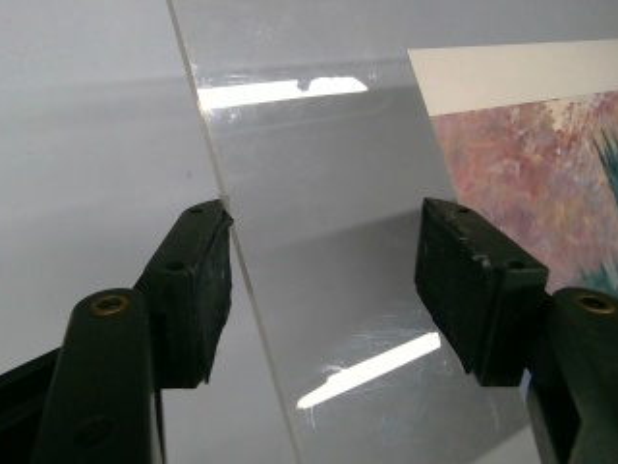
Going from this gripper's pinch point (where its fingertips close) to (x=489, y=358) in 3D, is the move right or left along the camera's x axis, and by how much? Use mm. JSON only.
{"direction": "right", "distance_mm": 33}

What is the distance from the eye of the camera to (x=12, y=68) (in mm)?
168

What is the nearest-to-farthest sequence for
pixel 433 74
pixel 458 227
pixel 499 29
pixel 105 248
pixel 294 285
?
pixel 458 227, pixel 433 74, pixel 105 248, pixel 294 285, pixel 499 29

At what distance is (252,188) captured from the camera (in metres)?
0.19

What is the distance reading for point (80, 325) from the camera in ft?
0.22

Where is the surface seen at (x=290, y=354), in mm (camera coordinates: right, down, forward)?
(-8, 51, 175)

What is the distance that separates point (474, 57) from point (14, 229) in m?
0.18

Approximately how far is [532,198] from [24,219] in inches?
7.18

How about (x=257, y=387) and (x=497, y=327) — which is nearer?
(x=497, y=327)

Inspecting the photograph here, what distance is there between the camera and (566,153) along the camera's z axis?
0.15m

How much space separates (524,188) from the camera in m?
0.14

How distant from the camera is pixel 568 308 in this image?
0.07 m

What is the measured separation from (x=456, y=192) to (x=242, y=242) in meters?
0.10

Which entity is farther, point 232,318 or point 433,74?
point 232,318

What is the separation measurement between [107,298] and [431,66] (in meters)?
0.12

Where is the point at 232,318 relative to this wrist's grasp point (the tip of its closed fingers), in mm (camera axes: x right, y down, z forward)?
(-34, 40, 66)

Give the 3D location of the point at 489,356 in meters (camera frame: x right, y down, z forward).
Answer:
(0.035, 0.024, 0.081)

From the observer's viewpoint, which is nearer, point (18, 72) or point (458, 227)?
point (458, 227)

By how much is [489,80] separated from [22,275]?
18.0cm

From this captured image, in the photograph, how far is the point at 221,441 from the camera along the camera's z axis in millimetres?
159

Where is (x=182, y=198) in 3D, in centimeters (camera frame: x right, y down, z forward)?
(-5.5, -1.5, 18.0)

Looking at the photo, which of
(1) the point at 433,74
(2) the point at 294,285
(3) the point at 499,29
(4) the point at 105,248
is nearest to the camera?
(1) the point at 433,74

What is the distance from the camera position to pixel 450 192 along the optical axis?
0.12 m

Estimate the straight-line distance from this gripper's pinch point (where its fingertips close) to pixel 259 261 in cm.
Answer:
7.8

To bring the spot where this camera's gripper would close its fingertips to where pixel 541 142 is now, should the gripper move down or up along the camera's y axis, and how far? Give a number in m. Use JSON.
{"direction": "up", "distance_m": 0.027}

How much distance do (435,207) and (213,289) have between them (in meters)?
0.06

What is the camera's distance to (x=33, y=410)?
0.208 ft
